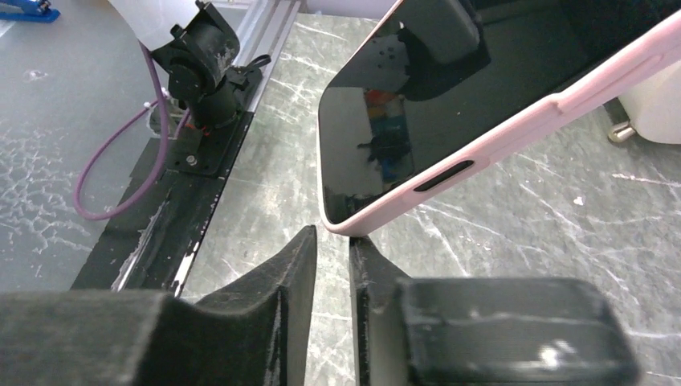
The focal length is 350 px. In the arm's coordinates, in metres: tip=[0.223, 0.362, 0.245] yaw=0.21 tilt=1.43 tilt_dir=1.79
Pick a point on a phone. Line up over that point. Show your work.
Phone: at (418, 104)
Spot straight below the gripper: (333, 235)
Offset right in the picture ≈ 0.027 m
Offset up in the picture ≈ 0.014 m
Picture right, in the arm's axes = (cos(yaw), sin(yaw)) = (cos(0.21), sin(0.21)) = (0.978, 0.208)
Picture up, in the arm's axes = (-sin(yaw), cos(yaw)) = (-0.208, 0.978)
Move = offset right × picture right + offset up × picture up = 0.027 × (0.978, 0.208) + 0.014 × (-0.208, 0.978) = (0.023, 0.019) m
Target = tip + move = (0.223, 0.362) + (0.023, 0.019) = (0.246, 0.381) m
Length of the move = √(0.023² + 0.019²) = 0.030 m
Lined up already (within 0.02 m)? 0.030 ≥ 0.02, so no
